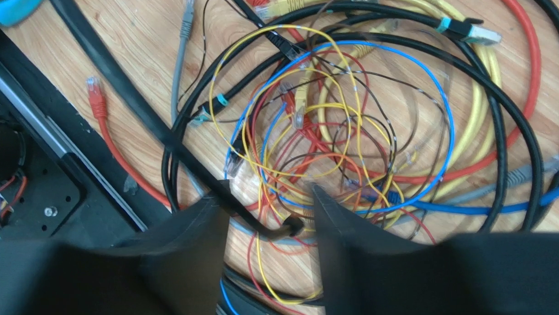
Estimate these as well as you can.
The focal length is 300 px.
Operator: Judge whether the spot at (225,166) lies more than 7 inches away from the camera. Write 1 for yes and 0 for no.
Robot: 1
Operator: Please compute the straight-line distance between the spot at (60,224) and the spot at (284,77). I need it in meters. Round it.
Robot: Straight line: 0.27 meters.
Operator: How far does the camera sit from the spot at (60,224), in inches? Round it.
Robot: 11 inches.
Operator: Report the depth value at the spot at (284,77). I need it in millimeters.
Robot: I'd say 260 millimeters.
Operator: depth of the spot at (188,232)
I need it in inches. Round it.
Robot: I'd estimate 3 inches.
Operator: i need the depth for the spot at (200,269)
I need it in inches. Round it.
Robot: The camera is 3 inches from the spot at (200,269).
